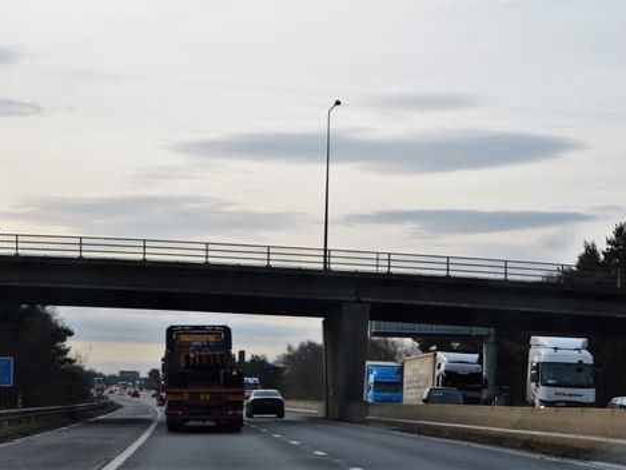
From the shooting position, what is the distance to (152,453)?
90.6 feet

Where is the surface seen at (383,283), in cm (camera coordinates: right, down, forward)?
(337, 232, 6401)

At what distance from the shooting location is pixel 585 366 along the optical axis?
57845mm

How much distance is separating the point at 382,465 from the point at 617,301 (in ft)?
148

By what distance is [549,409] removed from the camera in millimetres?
31134

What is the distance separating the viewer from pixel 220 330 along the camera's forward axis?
44.5m

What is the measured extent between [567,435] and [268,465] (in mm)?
8196

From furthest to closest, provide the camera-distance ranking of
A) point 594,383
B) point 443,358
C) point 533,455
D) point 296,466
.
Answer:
point 443,358, point 594,383, point 533,455, point 296,466

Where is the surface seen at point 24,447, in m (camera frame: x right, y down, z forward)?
(-6.54, 4.83, 30.63)

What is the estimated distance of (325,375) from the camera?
2690 inches

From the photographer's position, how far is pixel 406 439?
35.9 meters

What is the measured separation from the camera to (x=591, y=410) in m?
27.1

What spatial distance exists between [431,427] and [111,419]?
22091 mm

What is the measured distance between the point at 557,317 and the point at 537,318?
1.50 m

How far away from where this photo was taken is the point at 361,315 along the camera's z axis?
6369 cm

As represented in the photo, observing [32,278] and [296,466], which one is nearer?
[296,466]

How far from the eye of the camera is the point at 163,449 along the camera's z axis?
29.5 meters

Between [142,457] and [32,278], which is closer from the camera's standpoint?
[142,457]

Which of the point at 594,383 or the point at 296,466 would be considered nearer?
the point at 296,466

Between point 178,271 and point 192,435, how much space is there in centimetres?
2360

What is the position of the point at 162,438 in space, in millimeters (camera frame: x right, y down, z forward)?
(-4032, 5443, 36022)

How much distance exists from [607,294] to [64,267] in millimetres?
26210

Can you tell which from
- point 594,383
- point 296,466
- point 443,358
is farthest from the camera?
point 443,358
